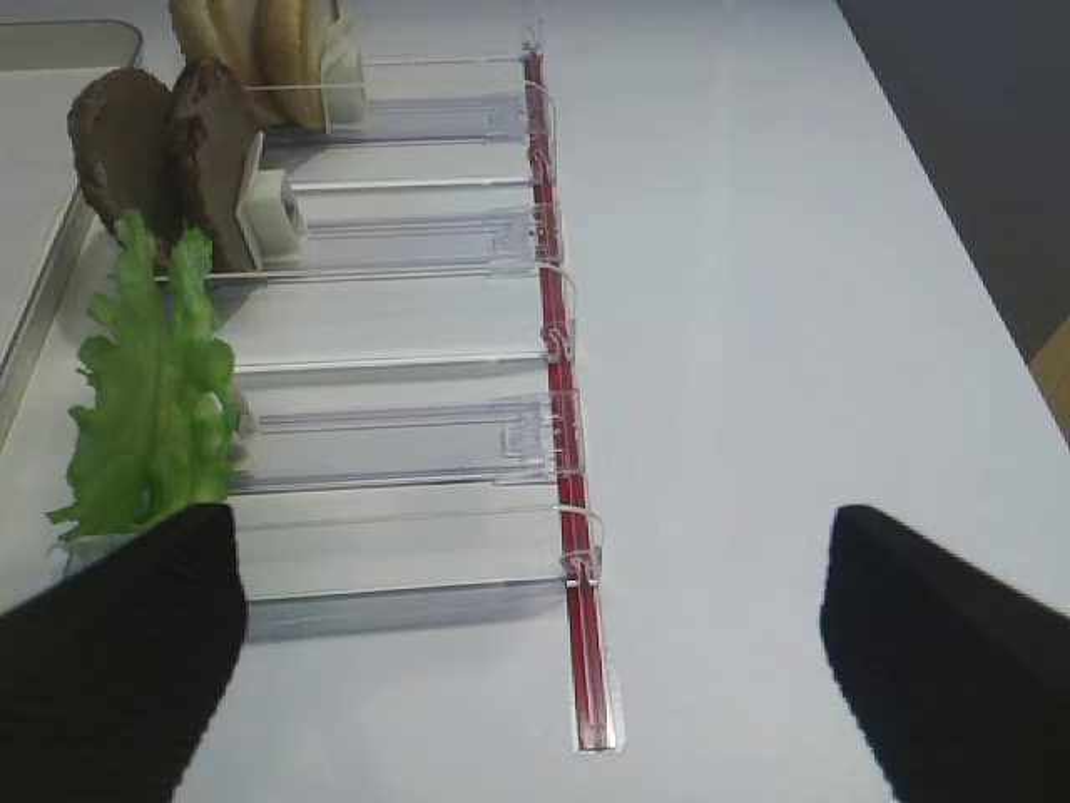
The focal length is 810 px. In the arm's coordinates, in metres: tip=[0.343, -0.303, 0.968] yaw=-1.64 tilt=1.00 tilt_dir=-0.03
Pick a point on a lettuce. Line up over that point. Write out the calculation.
Lettuce: at (151, 393)
Spot straight below the gripper: (567, 766)
Gap right in the picture ≈ -0.124 m
Gap up in the picture ≈ 0.091 m
Picture right, in the arm's axes = (cos(yaw), sin(yaw)) = (cos(-1.64), sin(-1.64)) = (-0.069, -0.998)
Picture up, in the arm's axes = (-sin(yaw), cos(yaw)) = (0.998, -0.069)
Move = gap right * picture right + gap up * picture up = -0.124 * (-0.069, -0.998) + 0.091 * (0.998, -0.069) = (0.099, 0.117) m
Goal = tip + move = (0.343, -0.303) + (0.099, 0.117) = (0.442, -0.186) m
Distance to move = sqrt(0.099^2 + 0.117^2) = 0.153 m
Lined up before moving (within 0.02 m)? 0.153 >= 0.02, so no
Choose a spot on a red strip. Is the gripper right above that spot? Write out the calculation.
Red strip: at (562, 414)
Spot straight below the gripper: (567, 766)
Gap right in the picture ≈ 0.001 m
Gap up in the picture ≈ 0.135 m
Picture right, in the arm's axes = (cos(yaw), sin(yaw)) = (cos(-1.64), sin(-1.64)) = (-0.069, -0.998)
Picture up, in the arm's axes = (-sin(yaw), cos(yaw)) = (0.998, -0.069)
Move = gap right * picture right + gap up * picture up = 0.001 * (-0.069, -0.998) + 0.135 * (0.998, -0.069) = (0.135, -0.010) m
Goal = tip + move = (0.343, -0.303) + (0.135, -0.010) = (0.478, -0.313) m
Distance to move = sqrt(0.135^2 + (-0.010)^2) = 0.135 m
Lined up (within 0.02 m)? 0.135 >= 0.02, so no
